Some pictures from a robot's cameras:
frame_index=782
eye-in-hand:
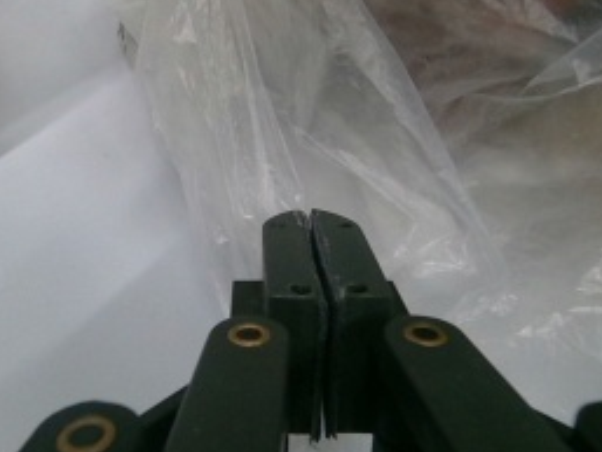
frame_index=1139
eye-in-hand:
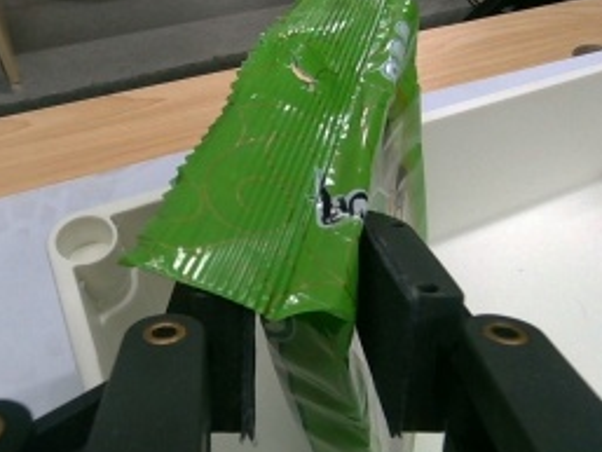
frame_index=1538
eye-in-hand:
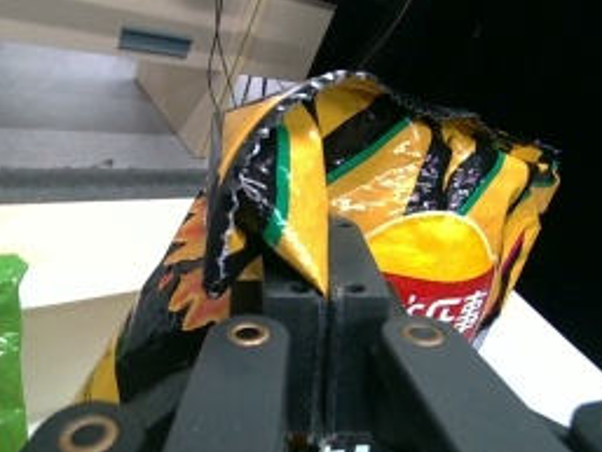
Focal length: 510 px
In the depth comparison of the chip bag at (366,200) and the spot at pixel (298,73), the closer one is the chip bag at (366,200).
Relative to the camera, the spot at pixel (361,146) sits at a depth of 14 cm.
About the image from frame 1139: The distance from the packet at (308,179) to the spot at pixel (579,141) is 21 cm.
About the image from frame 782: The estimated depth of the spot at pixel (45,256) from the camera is 12 cm.
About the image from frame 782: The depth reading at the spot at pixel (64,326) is 12 cm.
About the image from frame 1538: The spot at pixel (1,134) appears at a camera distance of 137 cm.
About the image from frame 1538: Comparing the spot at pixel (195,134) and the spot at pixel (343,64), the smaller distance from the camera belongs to the spot at pixel (343,64).
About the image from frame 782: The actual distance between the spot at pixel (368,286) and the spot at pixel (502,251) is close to 8 cm.
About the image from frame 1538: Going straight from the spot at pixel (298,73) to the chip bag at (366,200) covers 165 cm.
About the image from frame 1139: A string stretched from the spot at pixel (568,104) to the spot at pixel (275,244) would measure 18 cm.
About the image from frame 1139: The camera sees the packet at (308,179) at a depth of 9 cm.
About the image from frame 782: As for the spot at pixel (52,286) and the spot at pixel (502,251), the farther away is the spot at pixel (502,251).
